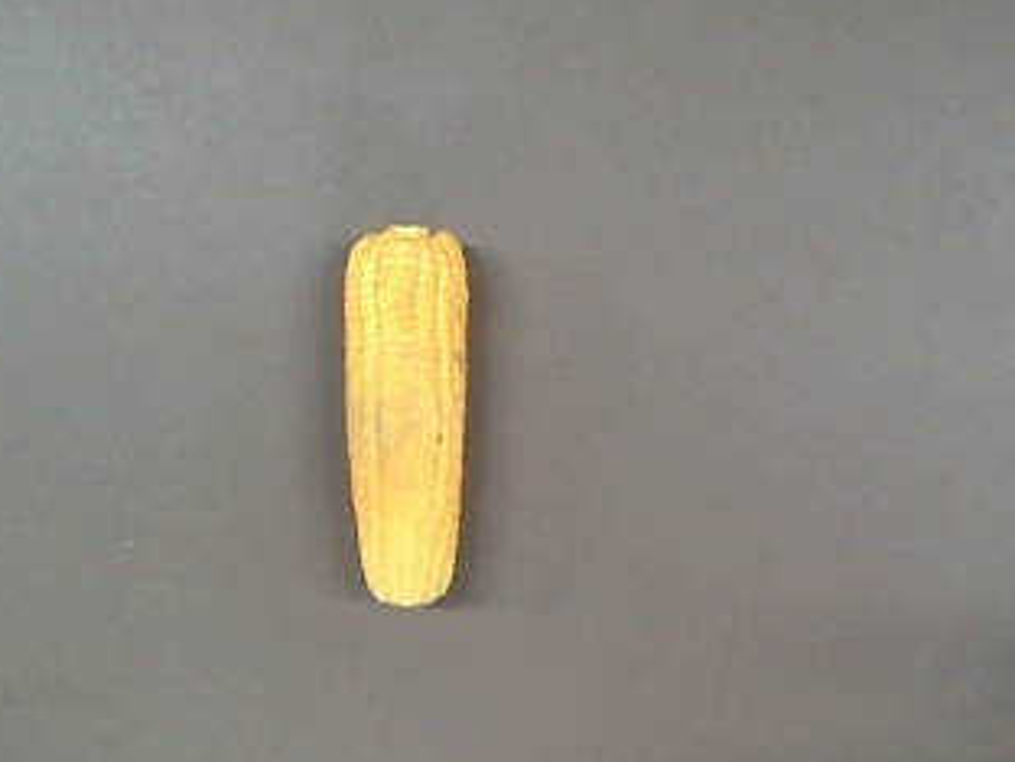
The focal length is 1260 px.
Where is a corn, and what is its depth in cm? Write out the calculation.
Pixel: (405, 275)
Opposite edges: (406, 226), (406, 604)
Apparent size = 604 − 226 = 378 px
True size ≈ 15.7 cm
Distance from the camera = focal length × true size ÷ apparent size = 1260 × 15.7 ÷ 378 = 52.3 cm
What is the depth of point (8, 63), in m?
0.529
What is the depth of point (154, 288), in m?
0.544
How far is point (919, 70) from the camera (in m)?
0.540
